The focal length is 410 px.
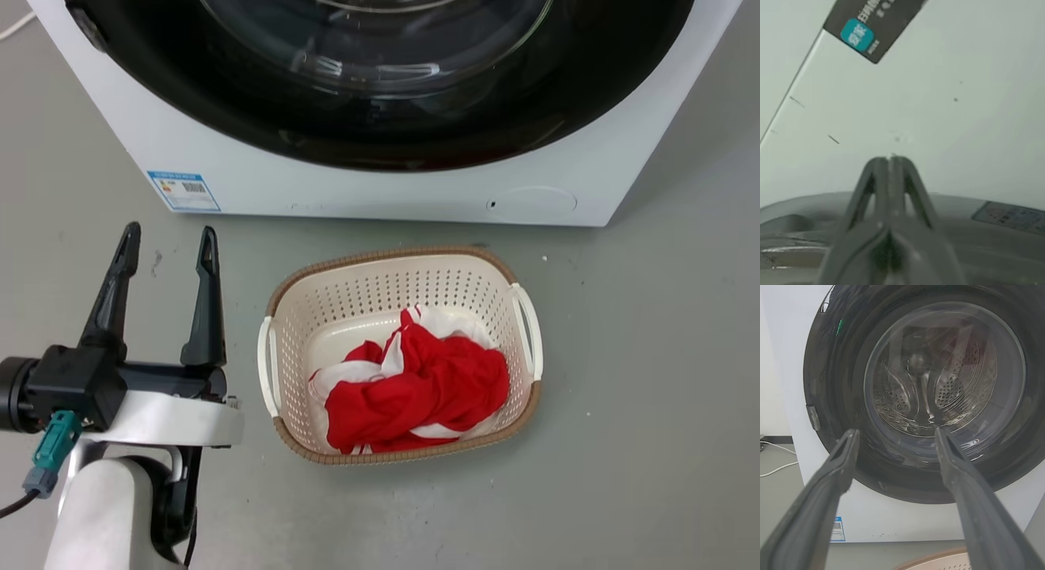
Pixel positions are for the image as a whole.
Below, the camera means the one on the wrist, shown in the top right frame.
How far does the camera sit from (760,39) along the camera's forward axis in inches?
7.00

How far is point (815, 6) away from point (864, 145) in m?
0.072

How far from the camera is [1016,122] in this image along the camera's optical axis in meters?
0.175

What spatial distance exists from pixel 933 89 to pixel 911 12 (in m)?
0.035

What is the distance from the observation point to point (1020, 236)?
21.5 centimetres

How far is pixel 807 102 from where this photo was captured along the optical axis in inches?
7.72

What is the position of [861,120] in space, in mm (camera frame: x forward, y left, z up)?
(195, 21, 11)

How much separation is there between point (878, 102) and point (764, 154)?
0.288 feet

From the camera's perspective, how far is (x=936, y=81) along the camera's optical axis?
170 mm

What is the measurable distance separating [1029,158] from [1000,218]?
1.78 inches

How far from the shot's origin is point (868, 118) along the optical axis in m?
0.193

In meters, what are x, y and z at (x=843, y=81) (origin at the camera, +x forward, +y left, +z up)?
(0.181, 0.027, 0.028)

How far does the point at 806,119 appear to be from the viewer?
204 mm

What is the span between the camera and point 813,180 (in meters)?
0.236

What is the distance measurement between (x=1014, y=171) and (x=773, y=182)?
0.143 meters

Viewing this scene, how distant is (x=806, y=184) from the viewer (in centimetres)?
24.1

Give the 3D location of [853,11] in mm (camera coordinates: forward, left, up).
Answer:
(158, 20, 51)
